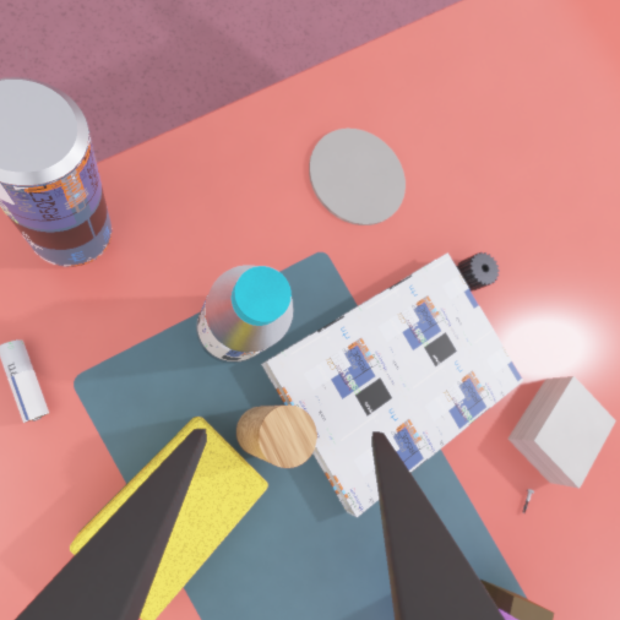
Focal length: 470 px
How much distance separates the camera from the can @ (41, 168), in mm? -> Looks like 205 mm.
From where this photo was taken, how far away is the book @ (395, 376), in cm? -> I'd estimate 36.3 cm.
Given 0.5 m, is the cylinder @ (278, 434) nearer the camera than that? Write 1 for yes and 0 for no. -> 1
